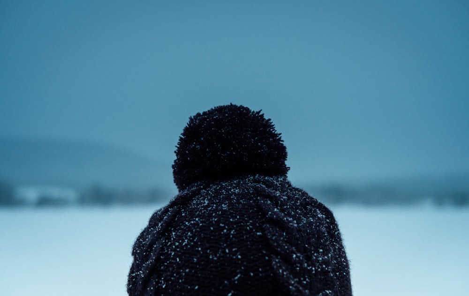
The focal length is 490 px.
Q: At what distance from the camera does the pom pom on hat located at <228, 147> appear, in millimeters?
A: Its depth is about 461 millimeters.
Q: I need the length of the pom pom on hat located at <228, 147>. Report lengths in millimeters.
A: Roughly 103 millimeters at its longest.
